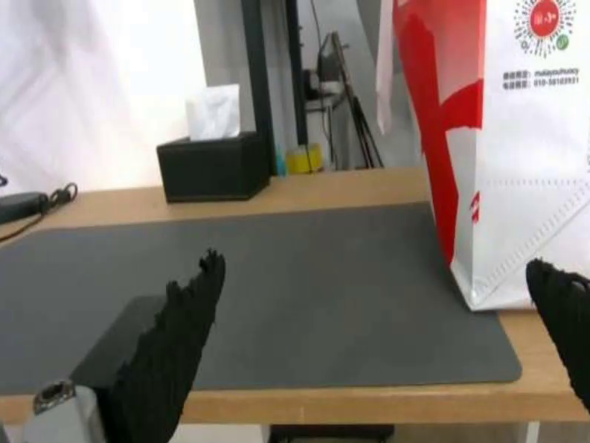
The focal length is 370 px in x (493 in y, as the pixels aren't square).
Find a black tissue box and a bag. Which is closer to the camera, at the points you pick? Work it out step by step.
Black tissue box: at (211, 170), depth ≈ 76.1 cm
Bag: at (559, 106), depth ≈ 30.3 cm
Compare the depths: 30.3 < 76.1
Closer: bag
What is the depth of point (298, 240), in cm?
56.0
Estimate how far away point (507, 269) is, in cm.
34.4
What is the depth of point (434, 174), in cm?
38.0
